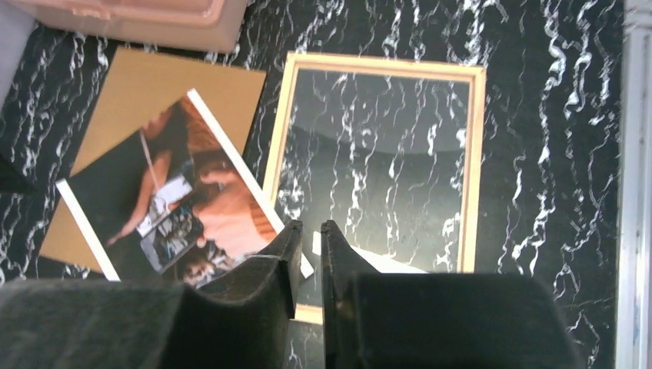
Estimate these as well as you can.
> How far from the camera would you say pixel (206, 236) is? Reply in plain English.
The camera sees pixel (206, 236) at a depth of 548 millimeters.
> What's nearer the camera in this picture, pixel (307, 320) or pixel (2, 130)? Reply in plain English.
Between pixel (307, 320) and pixel (2, 130), the one that comes first in depth is pixel (307, 320).
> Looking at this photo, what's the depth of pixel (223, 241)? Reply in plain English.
From the viewpoint of this photo, pixel (223, 241) is 542 millimeters away.
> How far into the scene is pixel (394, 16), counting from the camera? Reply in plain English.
Pixel (394, 16) lies at roughly 598 millimeters from the camera.
